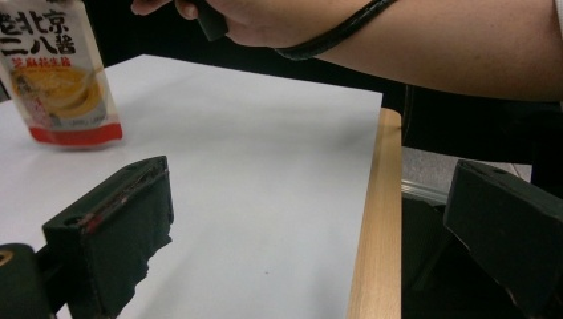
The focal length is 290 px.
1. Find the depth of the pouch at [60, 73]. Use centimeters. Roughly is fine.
27
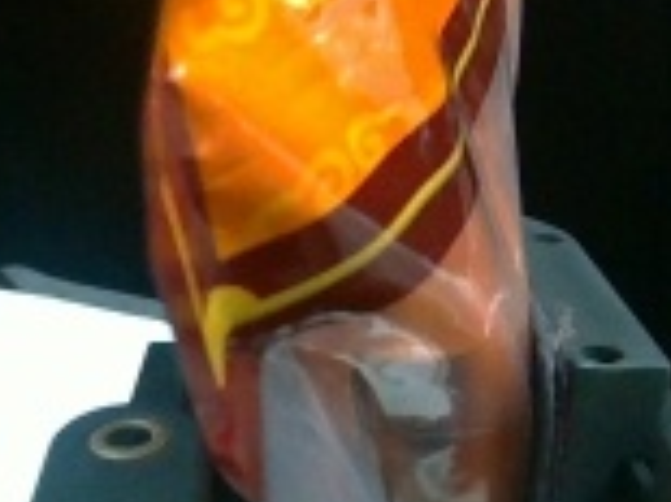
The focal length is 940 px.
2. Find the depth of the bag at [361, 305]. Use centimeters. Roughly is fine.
6
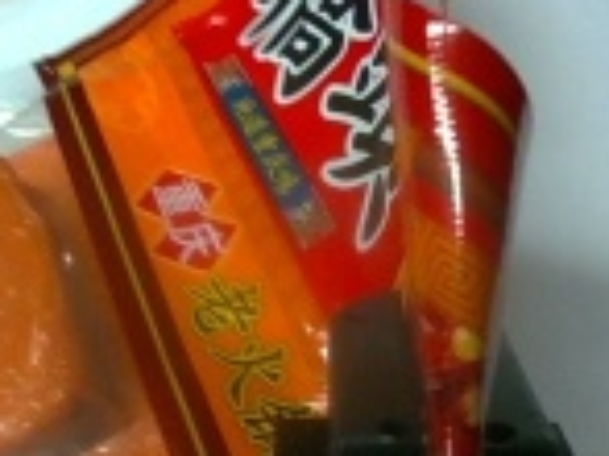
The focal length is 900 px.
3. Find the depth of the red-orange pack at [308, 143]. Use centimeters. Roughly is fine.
16
